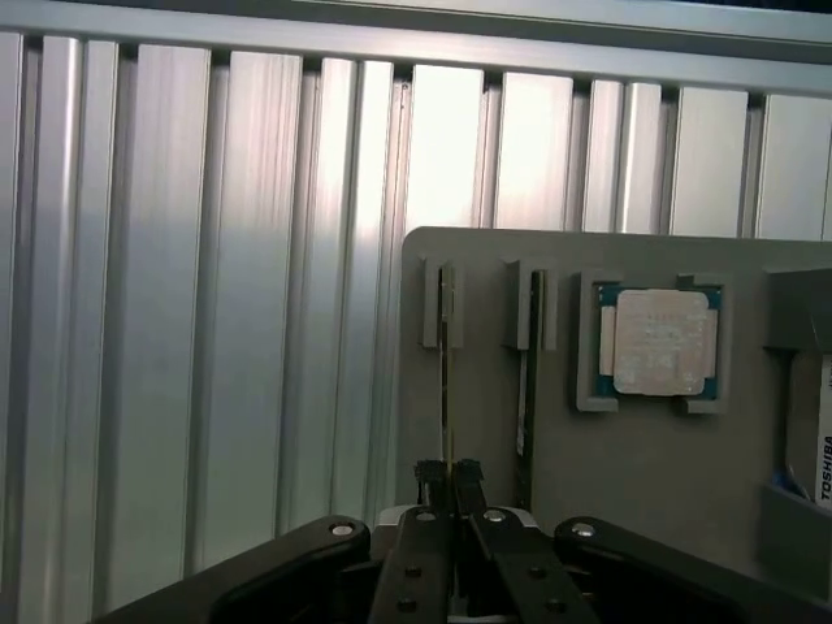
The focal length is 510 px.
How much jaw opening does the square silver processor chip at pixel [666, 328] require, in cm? roughly 4.7 cm
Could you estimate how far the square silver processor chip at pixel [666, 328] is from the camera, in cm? roughly 20.8 cm
